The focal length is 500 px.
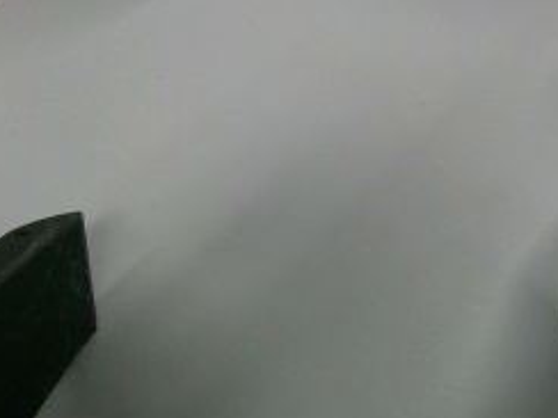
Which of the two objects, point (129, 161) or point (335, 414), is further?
point (129, 161)

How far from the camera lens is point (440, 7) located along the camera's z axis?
132 millimetres

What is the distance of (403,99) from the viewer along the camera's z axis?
0.391ft

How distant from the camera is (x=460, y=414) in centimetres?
8.9

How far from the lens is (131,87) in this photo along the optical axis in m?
0.12

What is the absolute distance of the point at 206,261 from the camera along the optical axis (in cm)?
10.2

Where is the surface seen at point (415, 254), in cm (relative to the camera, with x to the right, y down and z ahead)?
(2.8, 0.9, 10.2)

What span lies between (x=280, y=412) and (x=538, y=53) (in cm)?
10.7

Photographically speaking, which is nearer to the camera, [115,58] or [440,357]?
[440,357]

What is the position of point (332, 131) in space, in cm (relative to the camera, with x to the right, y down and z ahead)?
(1.3, -1.8, 11.6)

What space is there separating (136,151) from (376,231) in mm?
57

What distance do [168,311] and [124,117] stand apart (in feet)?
0.16

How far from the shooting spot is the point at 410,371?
0.09 m

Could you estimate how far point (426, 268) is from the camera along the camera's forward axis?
101 millimetres

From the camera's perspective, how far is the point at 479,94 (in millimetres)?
119

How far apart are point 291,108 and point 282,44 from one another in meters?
0.02

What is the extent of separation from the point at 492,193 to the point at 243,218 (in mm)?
55

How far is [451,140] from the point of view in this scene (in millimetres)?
114

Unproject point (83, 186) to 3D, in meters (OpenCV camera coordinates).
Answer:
(-0.043, -0.005, 0.111)

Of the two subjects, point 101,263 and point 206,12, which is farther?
point 206,12

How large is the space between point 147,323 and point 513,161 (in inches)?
3.40
